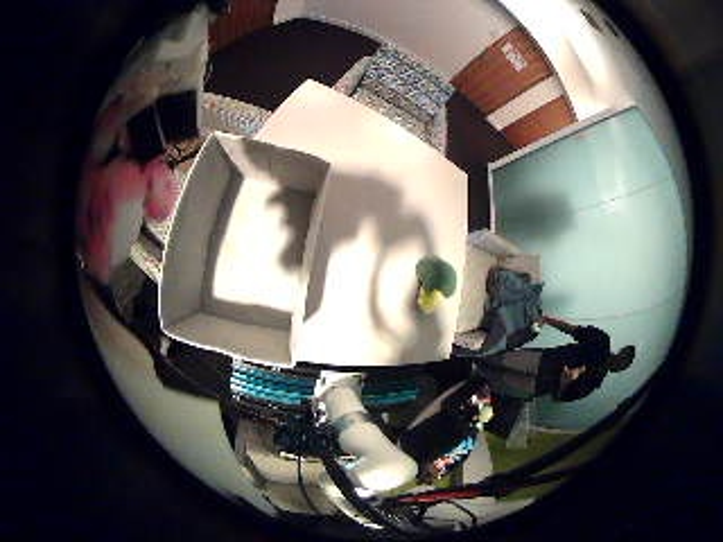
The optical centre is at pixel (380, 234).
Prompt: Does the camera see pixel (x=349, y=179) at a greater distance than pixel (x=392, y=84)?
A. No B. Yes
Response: A.

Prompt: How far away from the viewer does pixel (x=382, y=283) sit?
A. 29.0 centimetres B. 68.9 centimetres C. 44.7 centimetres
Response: C.

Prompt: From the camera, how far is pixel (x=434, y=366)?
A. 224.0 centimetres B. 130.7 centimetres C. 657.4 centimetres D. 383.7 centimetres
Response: B.

